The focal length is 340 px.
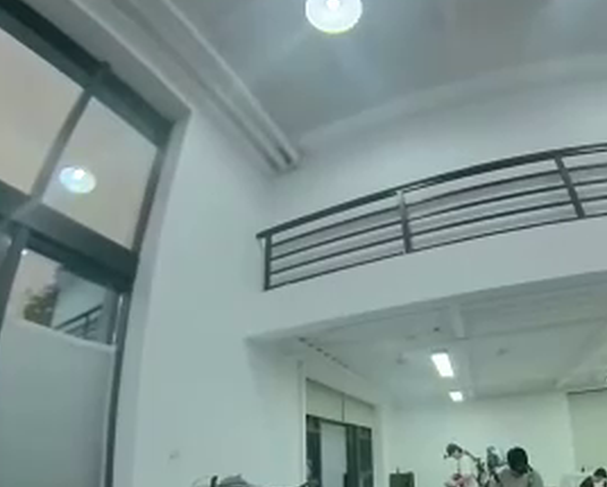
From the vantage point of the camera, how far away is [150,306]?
2.751m

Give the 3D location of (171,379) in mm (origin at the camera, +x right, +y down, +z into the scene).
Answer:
(-1143, 1091, 2643)

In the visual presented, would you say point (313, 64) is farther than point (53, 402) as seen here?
Yes

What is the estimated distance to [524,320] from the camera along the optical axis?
3.758 meters

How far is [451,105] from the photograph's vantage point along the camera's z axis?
4.556m

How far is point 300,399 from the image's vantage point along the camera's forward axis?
4.344 meters

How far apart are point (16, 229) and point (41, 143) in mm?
907

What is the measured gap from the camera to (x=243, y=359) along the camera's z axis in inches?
141.20

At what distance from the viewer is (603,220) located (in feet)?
8.512

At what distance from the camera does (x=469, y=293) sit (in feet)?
9.437

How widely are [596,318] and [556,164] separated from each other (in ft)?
6.679

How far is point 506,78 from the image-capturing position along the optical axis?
13.855 ft

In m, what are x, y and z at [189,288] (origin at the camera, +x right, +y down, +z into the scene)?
(-1.094, 0.395, 3.222)

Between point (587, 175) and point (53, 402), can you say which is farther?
point (587, 175)

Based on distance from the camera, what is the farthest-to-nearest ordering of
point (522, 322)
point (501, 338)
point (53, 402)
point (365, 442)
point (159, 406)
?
point (365, 442)
point (501, 338)
point (522, 322)
point (159, 406)
point (53, 402)

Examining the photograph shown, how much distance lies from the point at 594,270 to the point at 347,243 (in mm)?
2487

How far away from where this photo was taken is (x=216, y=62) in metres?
4.175

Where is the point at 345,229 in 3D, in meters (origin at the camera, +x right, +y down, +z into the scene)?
(0.486, -0.167, 4.118)

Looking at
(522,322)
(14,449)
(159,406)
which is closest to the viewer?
(14,449)

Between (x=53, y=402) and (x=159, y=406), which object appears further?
(x=159, y=406)

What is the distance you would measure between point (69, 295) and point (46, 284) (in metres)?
0.205

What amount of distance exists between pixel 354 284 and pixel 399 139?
2.245 meters

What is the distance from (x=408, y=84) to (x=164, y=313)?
405.3cm
